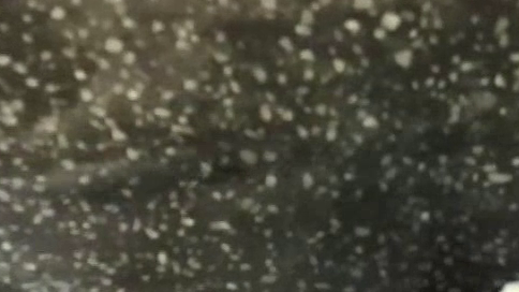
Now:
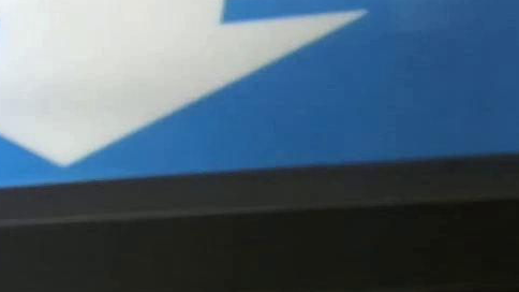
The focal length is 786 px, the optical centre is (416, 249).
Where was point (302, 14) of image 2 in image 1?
out of view
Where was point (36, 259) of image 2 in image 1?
out of view
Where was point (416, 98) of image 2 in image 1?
out of view
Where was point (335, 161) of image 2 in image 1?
out of view
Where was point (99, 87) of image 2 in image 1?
out of view
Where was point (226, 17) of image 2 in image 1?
out of view
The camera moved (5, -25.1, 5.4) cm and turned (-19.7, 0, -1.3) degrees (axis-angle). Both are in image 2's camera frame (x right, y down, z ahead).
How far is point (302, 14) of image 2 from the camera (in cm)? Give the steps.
In image 1: out of view, so can't triangulate
Depth ≈ 13.5 cm
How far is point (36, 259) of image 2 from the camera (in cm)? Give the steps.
In image 1: out of view, so can't triangulate
Depth ≈ 12.2 cm
